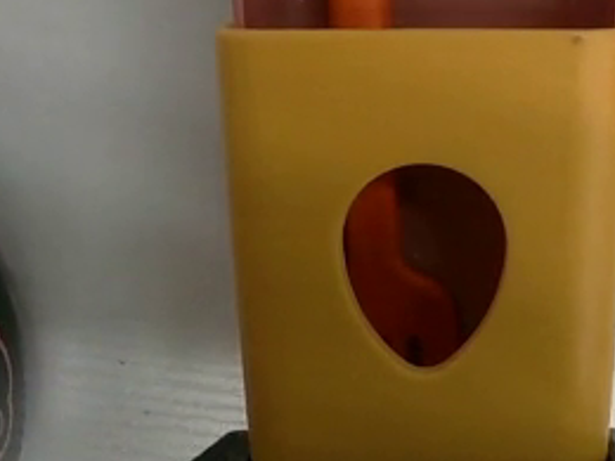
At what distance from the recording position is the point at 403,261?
0.381 ft

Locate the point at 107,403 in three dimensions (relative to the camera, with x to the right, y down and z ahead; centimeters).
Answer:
(-3.9, 3.4, 18.3)

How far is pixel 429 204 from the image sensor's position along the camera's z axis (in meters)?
0.114

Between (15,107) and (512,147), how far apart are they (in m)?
0.099

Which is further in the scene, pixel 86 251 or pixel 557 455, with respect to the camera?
pixel 86 251

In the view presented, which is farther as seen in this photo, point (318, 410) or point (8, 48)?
point (8, 48)

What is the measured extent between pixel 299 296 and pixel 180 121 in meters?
0.065

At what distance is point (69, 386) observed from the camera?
18.3cm

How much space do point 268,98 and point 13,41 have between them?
0.076 meters

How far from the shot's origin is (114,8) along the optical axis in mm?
166

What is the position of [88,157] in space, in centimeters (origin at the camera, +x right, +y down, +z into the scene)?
(-3.8, -1.3, 17.2)

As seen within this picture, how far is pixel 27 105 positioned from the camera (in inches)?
6.71

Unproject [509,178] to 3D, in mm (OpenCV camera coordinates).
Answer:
(24, -6, 107)

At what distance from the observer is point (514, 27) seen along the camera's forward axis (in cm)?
11.8

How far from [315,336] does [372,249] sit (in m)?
0.013

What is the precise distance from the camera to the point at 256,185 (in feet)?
0.369

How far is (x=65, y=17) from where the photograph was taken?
6.57 inches

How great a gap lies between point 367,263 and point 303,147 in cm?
1.7

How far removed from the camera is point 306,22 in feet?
0.394

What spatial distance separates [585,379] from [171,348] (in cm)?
9.1

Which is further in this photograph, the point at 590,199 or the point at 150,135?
the point at 150,135
